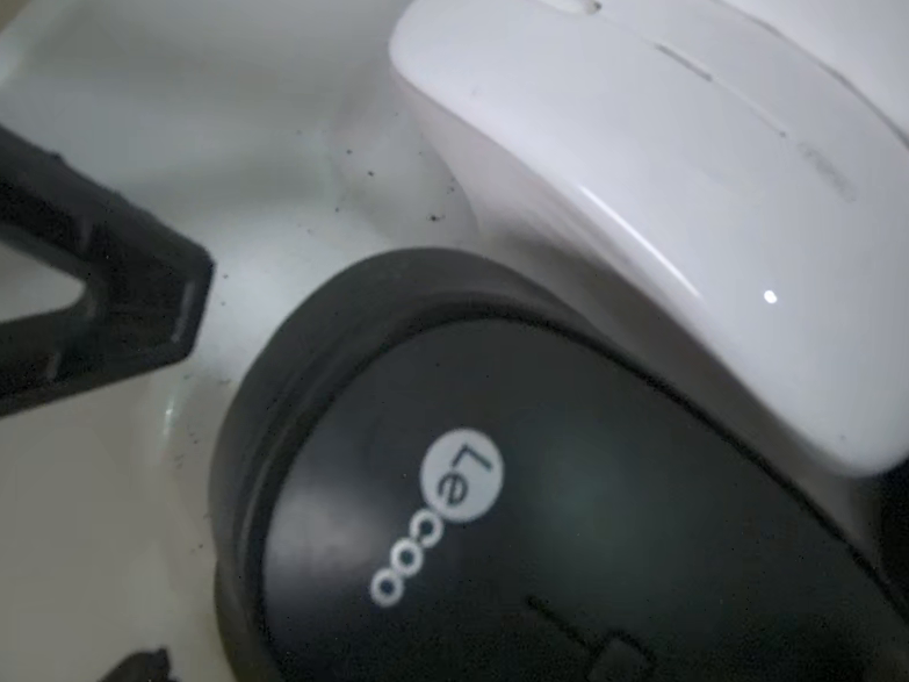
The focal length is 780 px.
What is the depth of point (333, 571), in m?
0.09
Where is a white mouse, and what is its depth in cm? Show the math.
Location: (642, 136)
Edges: (628, 280), (789, 43)
Size in pixels = sqrt((789 - 628)**2 + (280 - 43)**2) = 287 px
Real size ~ 4.6 cm
Depth = focal length * real size / size in pixels = 780 * 4.6 / 287 = 12.5 cm
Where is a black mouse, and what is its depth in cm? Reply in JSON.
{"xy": [556, 630], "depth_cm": 8.9}
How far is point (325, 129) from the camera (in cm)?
14.8
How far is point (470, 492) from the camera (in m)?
0.09
